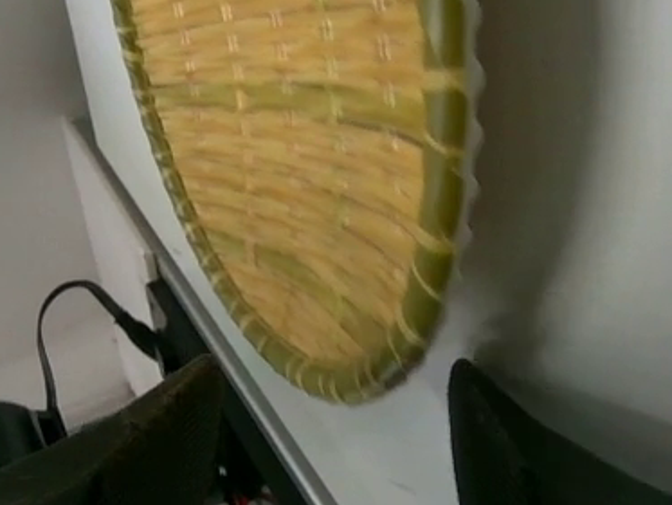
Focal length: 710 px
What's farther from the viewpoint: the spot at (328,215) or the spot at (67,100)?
spot at (67,100)
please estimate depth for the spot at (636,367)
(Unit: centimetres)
10
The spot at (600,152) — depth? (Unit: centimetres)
10
